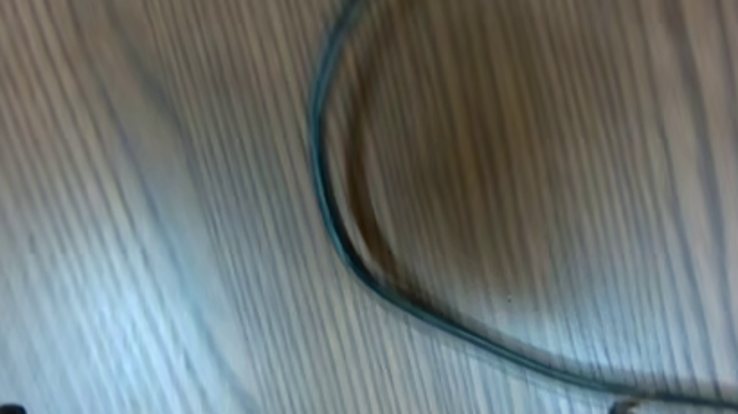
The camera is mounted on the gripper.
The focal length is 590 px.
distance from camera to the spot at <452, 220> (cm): 16
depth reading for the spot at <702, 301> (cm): 16
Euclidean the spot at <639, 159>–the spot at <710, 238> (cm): 3
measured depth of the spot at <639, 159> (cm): 16
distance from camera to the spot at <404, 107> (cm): 16
